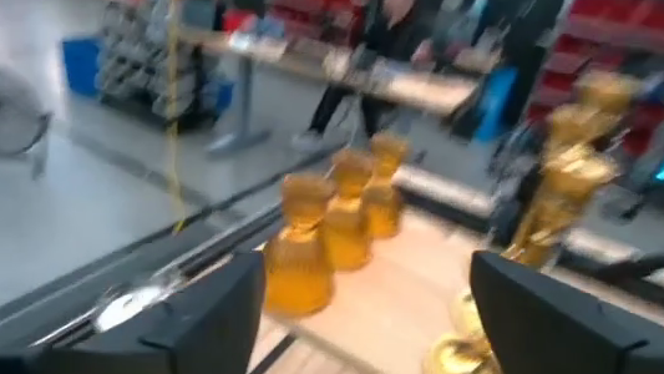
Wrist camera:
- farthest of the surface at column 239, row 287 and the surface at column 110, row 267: the surface at column 110, row 267
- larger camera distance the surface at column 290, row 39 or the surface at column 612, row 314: the surface at column 290, row 39
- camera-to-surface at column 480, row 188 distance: 306 centimetres
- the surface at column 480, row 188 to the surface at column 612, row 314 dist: 318 centimetres
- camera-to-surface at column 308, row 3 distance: 356 centimetres
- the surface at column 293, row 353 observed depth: 44 centimetres
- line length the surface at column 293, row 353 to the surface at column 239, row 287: 39 centimetres
